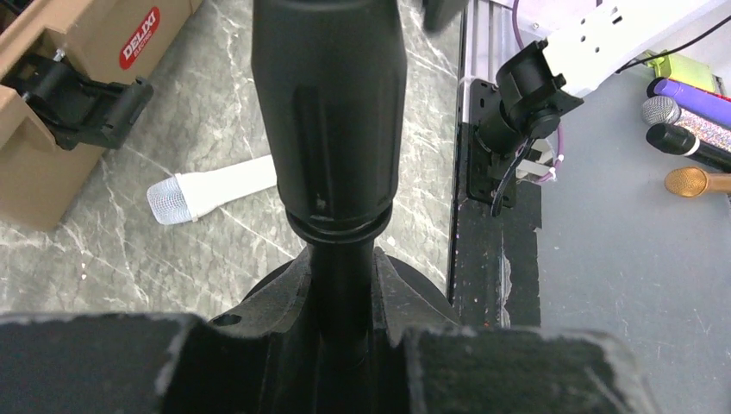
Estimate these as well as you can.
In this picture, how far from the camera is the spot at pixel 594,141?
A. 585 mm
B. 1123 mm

A

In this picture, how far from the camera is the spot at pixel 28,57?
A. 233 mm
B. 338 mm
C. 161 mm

A

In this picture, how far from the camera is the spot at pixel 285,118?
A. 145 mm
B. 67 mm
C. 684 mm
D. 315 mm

B

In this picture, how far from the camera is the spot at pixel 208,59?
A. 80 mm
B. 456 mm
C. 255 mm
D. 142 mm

B

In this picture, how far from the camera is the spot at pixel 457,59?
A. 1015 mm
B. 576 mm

B

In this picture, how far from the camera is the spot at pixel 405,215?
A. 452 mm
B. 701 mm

A

